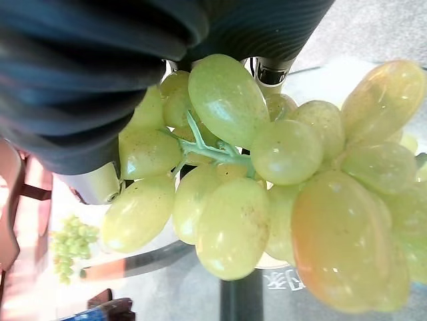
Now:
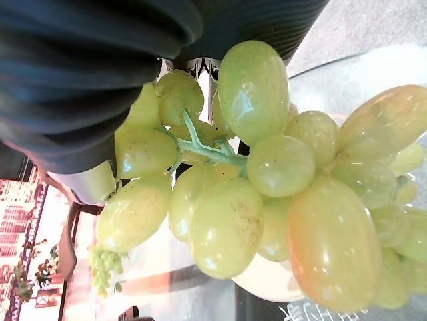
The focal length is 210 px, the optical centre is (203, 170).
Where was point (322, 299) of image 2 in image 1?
on the gripper
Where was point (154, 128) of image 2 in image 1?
moved
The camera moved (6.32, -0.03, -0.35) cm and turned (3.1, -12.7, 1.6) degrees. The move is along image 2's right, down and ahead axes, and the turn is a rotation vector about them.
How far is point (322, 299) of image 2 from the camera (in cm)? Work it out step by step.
Match in image 1: it moves with the camera, so can't triangulate
Estimated depth ~ 6.5 cm
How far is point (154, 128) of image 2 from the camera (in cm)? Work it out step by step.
Match in image 1: it moved, so can't triangulate
Estimated depth ~ 9.2 cm
